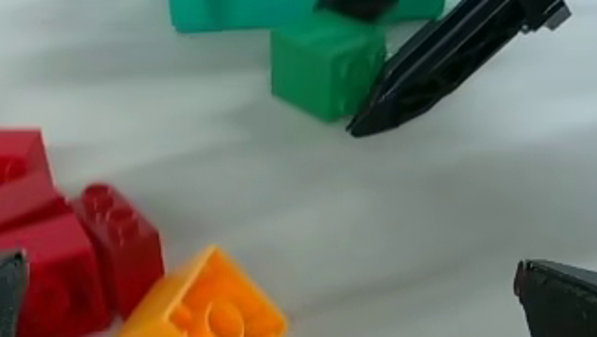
the green block span across - 5 cm.
the green block distance to camera - 31 cm.
